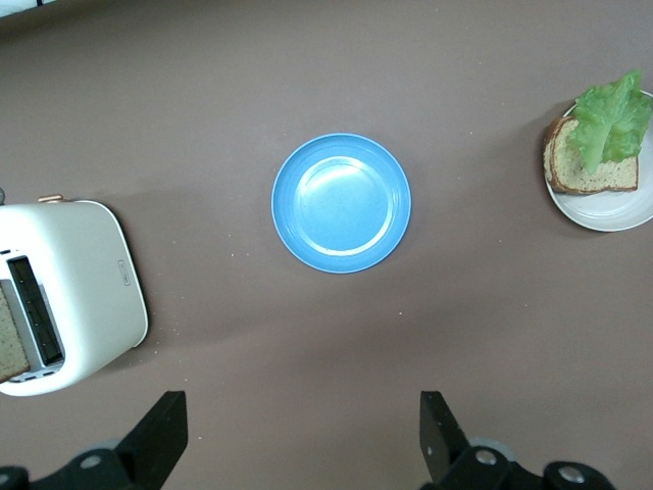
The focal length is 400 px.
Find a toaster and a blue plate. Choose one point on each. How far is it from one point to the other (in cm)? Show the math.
Toaster: pixel (68, 281), depth ≈ 45.4 cm
Blue plate: pixel (341, 191), depth ≈ 57.8 cm
Offset across the image ≈ 34.1 cm
Depth offset = 57.8 − 45.4 = 12.4 cm
Distance = √(offset across the image² + depth offset²) = √(34.1² + 12.4²) = 36.3 cm
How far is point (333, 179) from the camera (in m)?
0.58
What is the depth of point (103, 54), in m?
0.57
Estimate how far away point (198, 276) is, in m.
0.60
